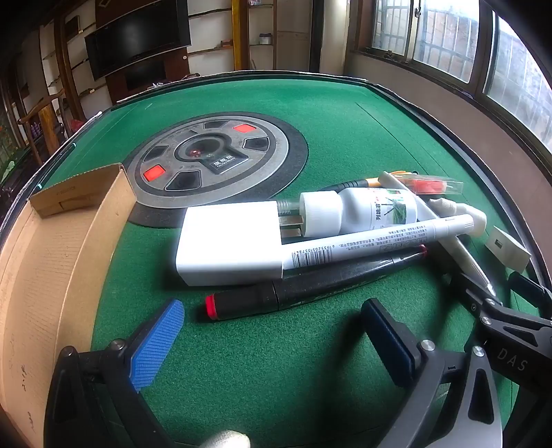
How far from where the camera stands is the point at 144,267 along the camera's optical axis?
0.13 m

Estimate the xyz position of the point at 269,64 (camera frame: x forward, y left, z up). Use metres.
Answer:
(1.607, 0.029, 1.742)

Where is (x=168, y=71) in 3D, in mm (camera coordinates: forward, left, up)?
(1544, 1128, 1805)

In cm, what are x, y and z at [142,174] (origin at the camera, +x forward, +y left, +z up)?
(19.1, 14.1, 6.9)

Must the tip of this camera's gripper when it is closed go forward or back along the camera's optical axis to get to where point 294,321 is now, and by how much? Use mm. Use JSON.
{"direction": "back", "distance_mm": 21}

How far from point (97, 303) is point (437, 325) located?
9.17 inches

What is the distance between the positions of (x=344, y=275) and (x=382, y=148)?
204 mm

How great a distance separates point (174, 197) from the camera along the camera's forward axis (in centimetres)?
16.7

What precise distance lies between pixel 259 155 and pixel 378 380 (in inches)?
8.31

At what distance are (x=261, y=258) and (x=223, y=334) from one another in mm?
48

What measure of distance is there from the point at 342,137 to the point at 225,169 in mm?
154

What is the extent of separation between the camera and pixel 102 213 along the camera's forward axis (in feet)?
0.37

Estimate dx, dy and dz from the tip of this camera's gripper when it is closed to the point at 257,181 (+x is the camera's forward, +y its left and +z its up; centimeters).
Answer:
(4.6, 1.3, 8.3)

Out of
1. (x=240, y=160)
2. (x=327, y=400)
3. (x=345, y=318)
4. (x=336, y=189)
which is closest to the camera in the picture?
(x=327, y=400)

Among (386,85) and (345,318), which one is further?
(386,85)

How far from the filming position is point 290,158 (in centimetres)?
20.0

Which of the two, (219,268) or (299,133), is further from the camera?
(299,133)

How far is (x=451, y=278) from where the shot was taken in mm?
119

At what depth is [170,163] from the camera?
199mm

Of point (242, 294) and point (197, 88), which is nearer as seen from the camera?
point (242, 294)

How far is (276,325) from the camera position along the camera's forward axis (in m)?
0.11

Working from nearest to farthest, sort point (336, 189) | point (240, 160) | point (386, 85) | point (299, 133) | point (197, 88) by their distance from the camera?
1. point (336, 189)
2. point (240, 160)
3. point (299, 133)
4. point (197, 88)
5. point (386, 85)

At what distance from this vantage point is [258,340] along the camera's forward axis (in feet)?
0.34

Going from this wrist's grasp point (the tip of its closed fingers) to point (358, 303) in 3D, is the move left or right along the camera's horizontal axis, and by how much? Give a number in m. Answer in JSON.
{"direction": "right", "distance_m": 0.051}

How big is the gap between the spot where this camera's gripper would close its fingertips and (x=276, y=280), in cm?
2.6

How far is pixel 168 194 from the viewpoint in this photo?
170mm

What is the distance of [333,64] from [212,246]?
6.965 feet
